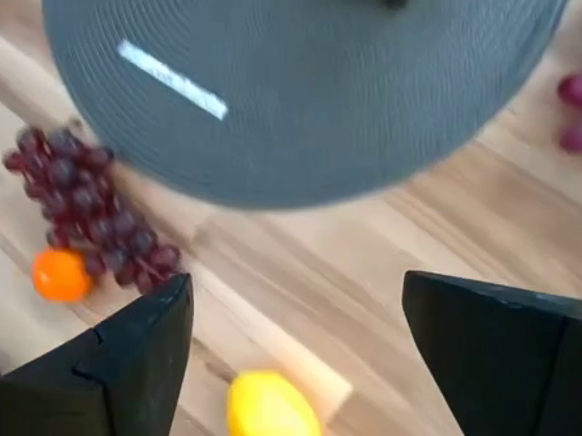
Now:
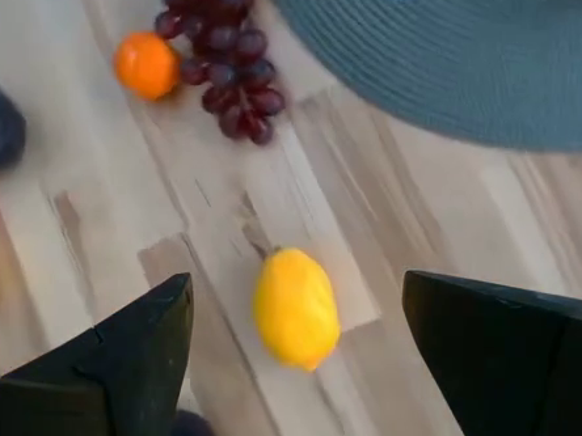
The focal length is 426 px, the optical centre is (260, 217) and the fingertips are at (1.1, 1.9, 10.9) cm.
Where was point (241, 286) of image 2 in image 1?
[217, 412]
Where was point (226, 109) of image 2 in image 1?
[137, 278]
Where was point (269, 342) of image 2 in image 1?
out of view
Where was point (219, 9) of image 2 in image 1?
[86, 211]
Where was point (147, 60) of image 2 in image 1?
[58, 273]
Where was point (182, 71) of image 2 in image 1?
[88, 268]
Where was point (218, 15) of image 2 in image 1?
[87, 215]
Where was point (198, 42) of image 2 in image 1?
[87, 240]
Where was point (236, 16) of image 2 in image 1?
[103, 208]
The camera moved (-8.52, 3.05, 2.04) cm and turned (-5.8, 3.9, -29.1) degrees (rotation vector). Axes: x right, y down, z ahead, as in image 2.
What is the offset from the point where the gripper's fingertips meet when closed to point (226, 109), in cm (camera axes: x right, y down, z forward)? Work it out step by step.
Same point in image 1: (137, 278)
Lens distortion: small
Without the rotation = (137, 278) rotated by (5.8, -3.9, 29.1) degrees = (103, 161)
Parallax in x = 103 − 226 = -123 px
Pixels from centre = 103 − 260 = -157 px
Depth = (focal length × move right − pixels from centre × move ahead) / parallax = (426 × (-8.52) − (-157) × 2.04) / (-123) = (-3629.52 − (-320.28)) / (-123) = -3309.24 / (-123) = 26.9 cm
Right of the camera = (x − centre x) × depth / focal length = (226 − 260) × 26.9 / 426 = -2.1 cm
Down from the camera = (y − centre y) × depth / focal length = (109 − 217) × 26.9 / 426 = -6.8 cm
Offset = (right, down, depth) − fingertips = (-2.1, -6.8, 26.9) − (1.1, 1.9, 10.9) = (-3.2, -8.7, 16.0) cm
Is that point where the fingertips would close? no
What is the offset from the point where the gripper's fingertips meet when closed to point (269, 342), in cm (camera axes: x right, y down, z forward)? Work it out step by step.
Same point in image 1: out of view, so can't triangulate
Estimated depth ≈ 23.0 cm
Right of the camera = (x − centre x) × depth / focal length = (269 − 260) × 23.0 / 426 = 0.5 cm
Down from the camera = (y − centre y) × depth / focal length = (342 − 217) × 23.0 / 426 = 6.7 cm
Offset = (right, down, depth) − fingertips = (0.5, 6.7, 23.0) − (1.1, 1.9, 10.9) = (-0.6, 4.8, 12.1) cm
Is that point where the fingertips would close? no
